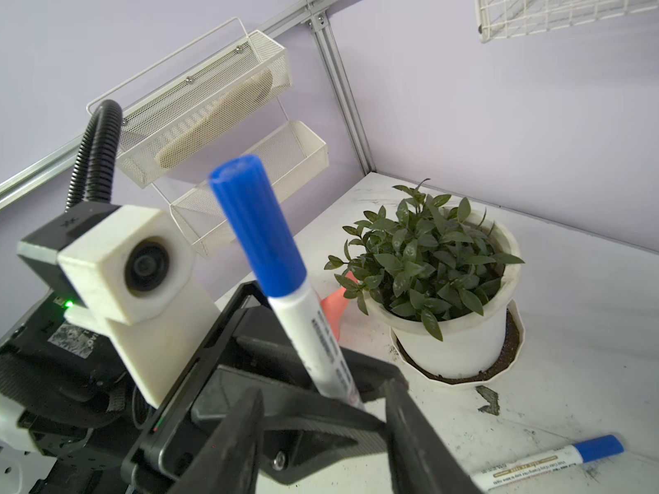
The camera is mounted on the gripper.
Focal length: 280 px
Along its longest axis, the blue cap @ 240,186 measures 4 cm.
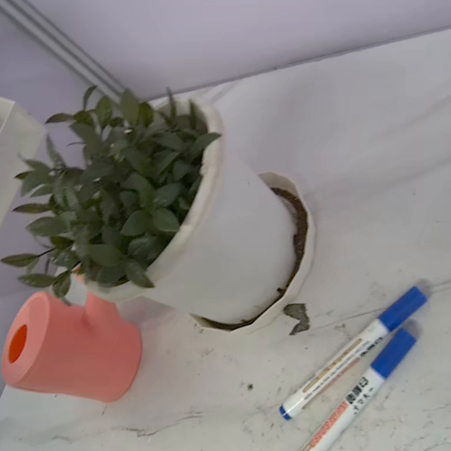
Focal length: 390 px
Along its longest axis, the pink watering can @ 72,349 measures 15 cm.
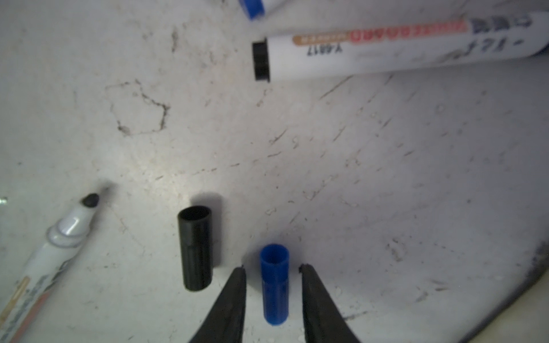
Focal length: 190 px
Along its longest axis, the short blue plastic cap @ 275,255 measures 4 cm.
